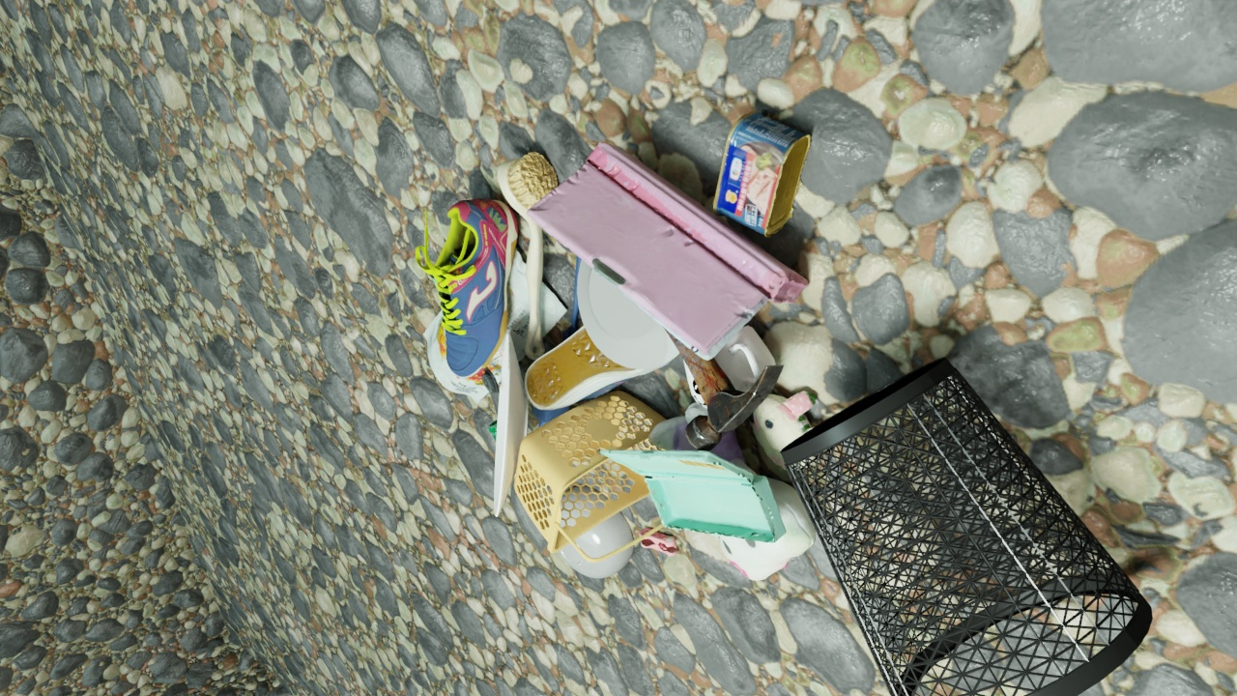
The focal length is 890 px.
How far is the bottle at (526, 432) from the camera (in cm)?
130.3
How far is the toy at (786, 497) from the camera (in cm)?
98.2
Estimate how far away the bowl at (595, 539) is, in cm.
125.4
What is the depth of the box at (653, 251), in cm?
82.4
